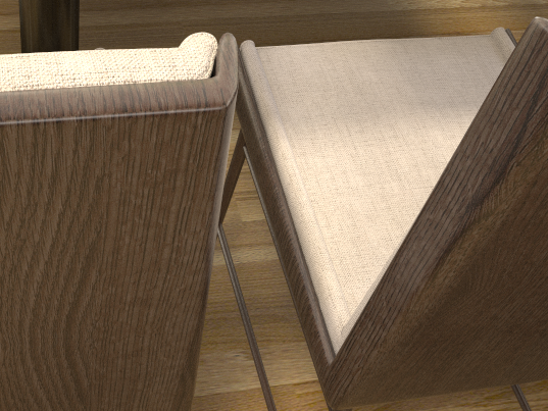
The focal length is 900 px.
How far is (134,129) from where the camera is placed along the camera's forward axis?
0.48 meters

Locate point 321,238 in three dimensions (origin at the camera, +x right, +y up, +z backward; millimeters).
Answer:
(52, -36, -1007)

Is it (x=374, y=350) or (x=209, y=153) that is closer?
(x=209, y=153)

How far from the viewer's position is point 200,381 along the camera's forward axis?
1.40 m

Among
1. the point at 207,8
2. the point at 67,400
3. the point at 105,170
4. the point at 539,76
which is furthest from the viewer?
the point at 207,8

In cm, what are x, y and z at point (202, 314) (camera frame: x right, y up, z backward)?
(-6, -8, -69)

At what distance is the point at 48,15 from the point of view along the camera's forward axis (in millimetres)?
1445

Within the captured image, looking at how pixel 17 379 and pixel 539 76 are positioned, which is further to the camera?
pixel 17 379

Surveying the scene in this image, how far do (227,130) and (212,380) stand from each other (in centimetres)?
95

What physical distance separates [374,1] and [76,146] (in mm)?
1749

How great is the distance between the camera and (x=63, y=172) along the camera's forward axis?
0.50 metres

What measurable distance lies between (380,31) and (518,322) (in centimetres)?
132

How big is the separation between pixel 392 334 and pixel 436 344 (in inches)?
2.2

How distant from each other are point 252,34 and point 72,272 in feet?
4.79

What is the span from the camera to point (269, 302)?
152cm

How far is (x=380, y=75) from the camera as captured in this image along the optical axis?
1.20 m

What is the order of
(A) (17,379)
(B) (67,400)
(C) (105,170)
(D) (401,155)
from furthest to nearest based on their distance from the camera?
(D) (401,155) → (B) (67,400) → (A) (17,379) → (C) (105,170)

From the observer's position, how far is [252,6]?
205cm

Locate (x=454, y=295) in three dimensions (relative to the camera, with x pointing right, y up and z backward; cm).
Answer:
(15, -7, -77)

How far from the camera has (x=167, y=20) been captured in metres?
1.97

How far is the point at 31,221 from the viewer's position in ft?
1.73

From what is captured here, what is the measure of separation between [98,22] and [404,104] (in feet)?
3.18
